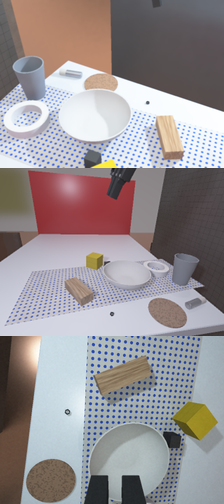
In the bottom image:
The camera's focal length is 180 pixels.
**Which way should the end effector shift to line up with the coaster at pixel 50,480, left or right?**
Left

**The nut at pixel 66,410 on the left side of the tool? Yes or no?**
Yes

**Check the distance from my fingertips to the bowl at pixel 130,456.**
32.3 cm

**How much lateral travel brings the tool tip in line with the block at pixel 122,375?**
Right: 1.6 cm

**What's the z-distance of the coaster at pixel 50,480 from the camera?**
38.0 cm

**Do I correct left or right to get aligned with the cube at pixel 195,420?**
Right

